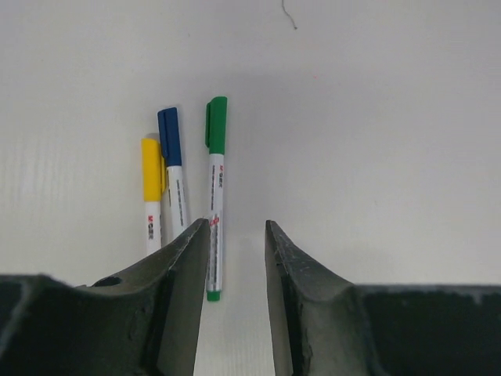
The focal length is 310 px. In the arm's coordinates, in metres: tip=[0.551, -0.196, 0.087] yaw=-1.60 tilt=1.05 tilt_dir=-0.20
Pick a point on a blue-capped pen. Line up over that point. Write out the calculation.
Blue-capped pen: at (167, 117)
Spot straight below the gripper: (225, 231)
Gap right in the picture: about -0.042 m
Gap up in the picture: about 0.076 m
Picture right, in the arm's axes = (cos(yaw), sin(yaw)) = (cos(-1.60), sin(-1.60)) = (-0.029, -1.000)
Picture up, in the arm's axes = (-sin(yaw), cos(yaw)) = (1.000, -0.029)
Move = gap right * picture right + gap up * picture up = -0.042 * (-0.029, -1.000) + 0.076 * (1.000, -0.029) = (0.077, 0.040) m
Goal = tip + move = (0.551, -0.196) + (0.077, 0.040) = (0.628, -0.156) m
Distance to move = sqrt(0.077^2 + 0.040^2) = 0.087 m
Lined up before moving (within 0.02 m)? 0.087 >= 0.02, so no
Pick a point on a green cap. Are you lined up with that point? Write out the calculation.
Green cap: at (216, 107)
Spot straight below the gripper: (225, 231)
Gap right in the picture: about -0.010 m
Gap up in the picture: about 0.087 m
Picture right, in the arm's axes = (cos(yaw), sin(yaw)) = (cos(-1.60), sin(-1.60)) = (-0.029, -1.000)
Picture up, in the arm's axes = (-sin(yaw), cos(yaw)) = (1.000, -0.029)
Move = gap right * picture right + gap up * picture up = -0.010 * (-0.029, -1.000) + 0.087 * (1.000, -0.029) = (0.087, 0.007) m
Goal = tip + move = (0.551, -0.196) + (0.087, 0.007) = (0.638, -0.189) m
Distance to move = sqrt(0.087^2 + 0.007^2) = 0.087 m
Lined up (within 0.02 m)? 0.087 >= 0.02, so no
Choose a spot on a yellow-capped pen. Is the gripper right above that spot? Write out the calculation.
Yellow-capped pen: at (153, 166)
Spot straight below the gripper: (225, 231)
Gap right in the picture: about -0.050 m
Gap up in the picture: about 0.042 m
Picture right, in the arm's axes = (cos(yaw), sin(yaw)) = (cos(-1.60), sin(-1.60)) = (-0.029, -1.000)
Picture up, in the arm's axes = (-sin(yaw), cos(yaw)) = (1.000, -0.029)
Move = gap right * picture right + gap up * picture up = -0.050 * (-0.029, -1.000) + 0.042 * (1.000, -0.029) = (0.043, 0.049) m
Goal = tip + move = (0.551, -0.196) + (0.043, 0.049) = (0.594, -0.147) m
Distance to move = sqrt(0.043^2 + 0.049^2) = 0.065 m
Lined up (within 0.02 m)? 0.065 >= 0.02, so no
